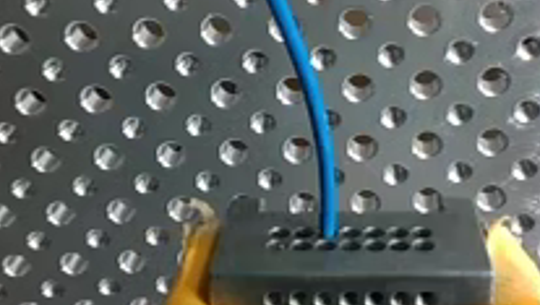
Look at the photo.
Input: How far is the grey connector located at [350, 251] from where the picture was taken, in centimetres?
Output: 11.9
Input: From the viewpoint of this shot, is the point at [426, 89] under 42 centimeters away? Write 1 for yes and 0 for no.
Output: 1
Input: Report the depth difference of the point at [53, 202] with respect to the point at [243, 272]. (in centimetres)
Output: 14.8
Input: Is it the case that the point at [199, 61] lies farther from the camera than the point at [58, 282]? Write 1 for yes and 0 for no.
Output: 0
Input: Could you estimate how far the point at [353, 29] is from the camera, in centimetres?
Output: 23.1
Input: Estimate the true distance between the point at [199, 61] and the grey connector located at [350, 251]. (in centimetres)
Output: 12.9
